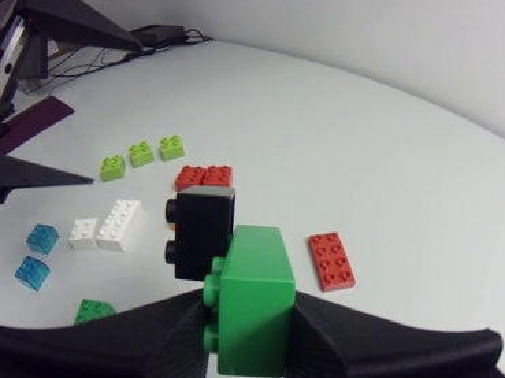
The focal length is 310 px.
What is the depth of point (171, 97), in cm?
60.4
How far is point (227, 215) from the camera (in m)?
0.105
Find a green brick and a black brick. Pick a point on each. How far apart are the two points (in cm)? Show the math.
Green brick: at (255, 303), depth ≈ 7.7 cm
Black brick: at (200, 234), depth ≈ 10.7 cm
Gap across the image ≈ 2.4 cm
Depth gap = 10.7 − 7.7 = 3.0 cm
Distance = √(gap across the image² + depth gap²) = √(2.4² + 3.0²) = 3.8 cm
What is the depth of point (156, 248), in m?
0.326
